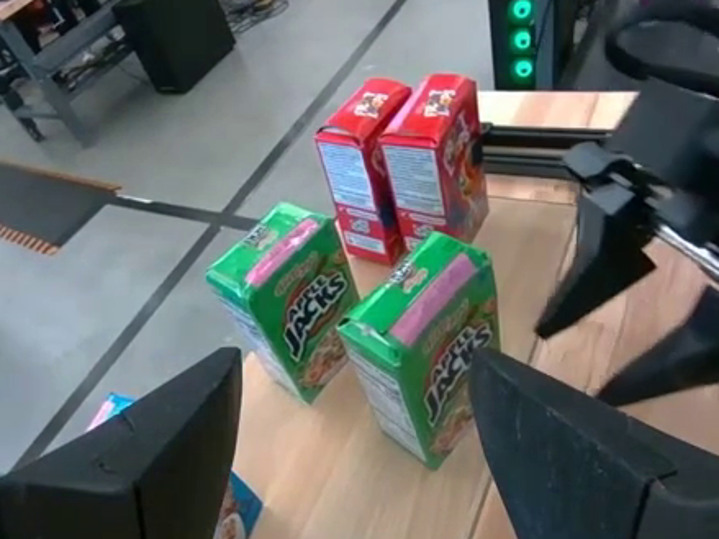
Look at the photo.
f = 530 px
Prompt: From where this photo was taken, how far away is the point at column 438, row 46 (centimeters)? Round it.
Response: approx. 293 cm

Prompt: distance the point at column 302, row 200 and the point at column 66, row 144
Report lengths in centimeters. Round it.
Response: approx. 198 cm

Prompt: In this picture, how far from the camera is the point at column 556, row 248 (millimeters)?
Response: approx. 414 mm

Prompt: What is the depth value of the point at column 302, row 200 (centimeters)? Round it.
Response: approx. 226 cm

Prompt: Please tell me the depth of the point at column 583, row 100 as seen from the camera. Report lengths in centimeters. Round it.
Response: approx. 77 cm

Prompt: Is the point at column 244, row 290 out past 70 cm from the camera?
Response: no

